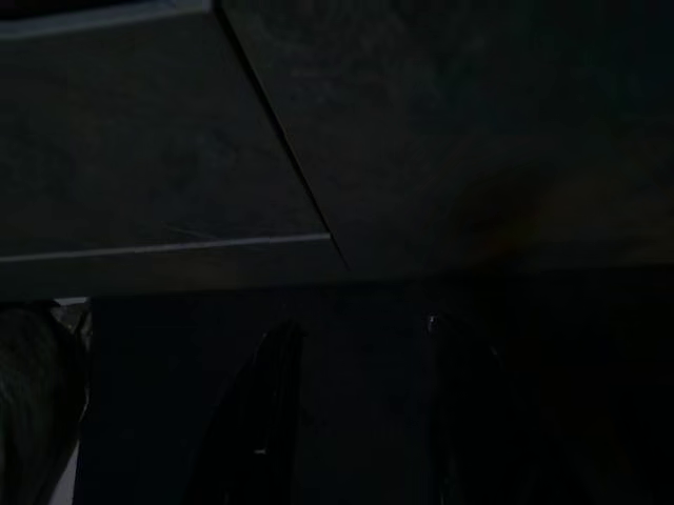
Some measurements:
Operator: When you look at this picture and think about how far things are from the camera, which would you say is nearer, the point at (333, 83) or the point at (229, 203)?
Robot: the point at (333, 83)
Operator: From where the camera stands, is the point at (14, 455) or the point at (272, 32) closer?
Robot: the point at (272, 32)
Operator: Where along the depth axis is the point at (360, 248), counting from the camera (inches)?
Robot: about 15.1 in
